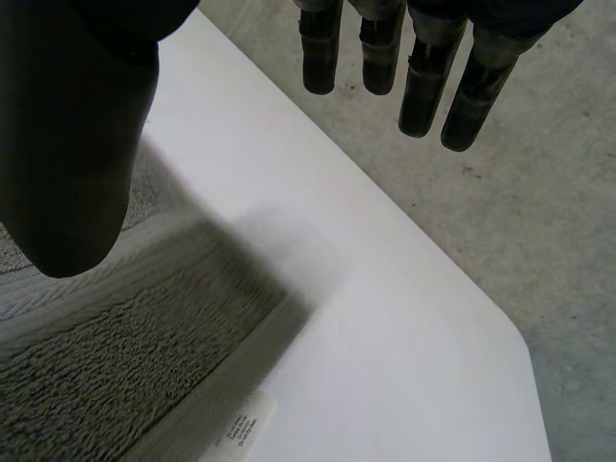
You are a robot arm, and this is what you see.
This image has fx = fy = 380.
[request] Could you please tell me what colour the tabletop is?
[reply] The tabletop is white.
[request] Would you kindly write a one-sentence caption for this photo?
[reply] A robot's dark fingers hover near a folded towel resting on a table above a concrete floor.
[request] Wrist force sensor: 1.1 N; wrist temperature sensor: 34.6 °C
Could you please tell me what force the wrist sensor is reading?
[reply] The wrist force sensor is reading 1.1 N.
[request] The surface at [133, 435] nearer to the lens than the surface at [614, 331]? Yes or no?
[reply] yes
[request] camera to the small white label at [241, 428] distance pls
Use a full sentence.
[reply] The depth at the small white label at [241, 428] is 18.2 cm.
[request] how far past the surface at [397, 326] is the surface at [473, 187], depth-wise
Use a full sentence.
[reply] From the camera, the surface at [473, 187] is more distant than the surface at [397, 326] by 19.7 cm.
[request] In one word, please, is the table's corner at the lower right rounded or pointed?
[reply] Rounded
